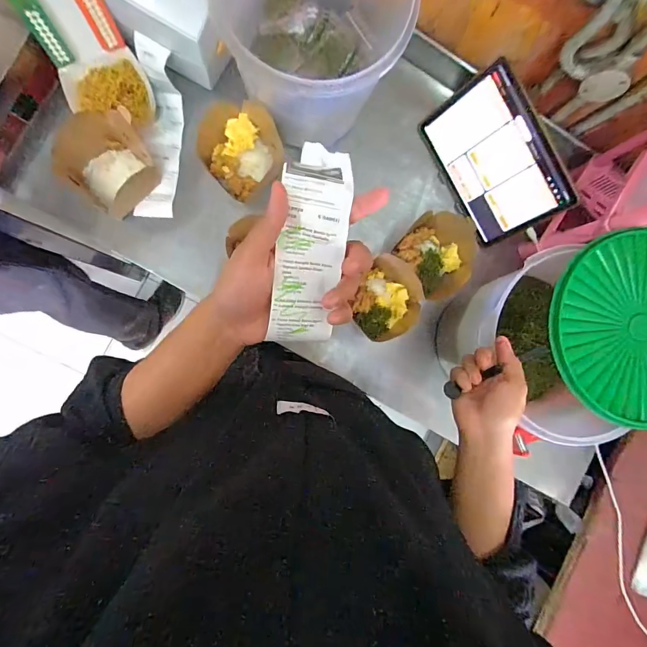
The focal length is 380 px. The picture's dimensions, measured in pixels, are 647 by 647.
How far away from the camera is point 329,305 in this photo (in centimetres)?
29.2

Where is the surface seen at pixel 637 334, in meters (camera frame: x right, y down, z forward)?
(0.409, 0.014, 0.500)

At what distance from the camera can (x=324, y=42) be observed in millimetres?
646

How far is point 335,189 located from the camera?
29.1cm

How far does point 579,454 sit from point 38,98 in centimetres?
114.5

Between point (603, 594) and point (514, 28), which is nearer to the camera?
point (514, 28)

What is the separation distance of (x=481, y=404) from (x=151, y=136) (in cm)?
66.5

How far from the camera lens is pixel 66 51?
22.65 inches

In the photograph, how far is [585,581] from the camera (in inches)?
29.70

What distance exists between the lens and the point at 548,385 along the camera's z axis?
650 millimetres

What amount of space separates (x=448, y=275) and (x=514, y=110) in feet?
0.888

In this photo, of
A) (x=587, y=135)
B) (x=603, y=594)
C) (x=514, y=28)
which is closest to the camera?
(x=514, y=28)

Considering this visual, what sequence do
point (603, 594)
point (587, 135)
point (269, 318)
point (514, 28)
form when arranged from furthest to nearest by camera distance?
point (603, 594) > point (587, 135) > point (514, 28) > point (269, 318)

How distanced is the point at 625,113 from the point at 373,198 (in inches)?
24.14

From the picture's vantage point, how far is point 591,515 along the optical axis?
2.413ft

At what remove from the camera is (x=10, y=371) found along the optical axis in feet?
4.816

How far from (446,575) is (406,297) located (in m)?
0.413

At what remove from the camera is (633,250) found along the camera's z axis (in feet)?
1.620

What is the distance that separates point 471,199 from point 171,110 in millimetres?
543

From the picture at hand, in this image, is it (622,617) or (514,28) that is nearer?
(514,28)

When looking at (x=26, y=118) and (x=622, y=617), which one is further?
(x=622, y=617)

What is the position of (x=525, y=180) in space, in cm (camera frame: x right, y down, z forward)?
(33.2, -23.5, 63.2)

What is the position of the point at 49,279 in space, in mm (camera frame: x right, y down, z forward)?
(-550, -89, 770)
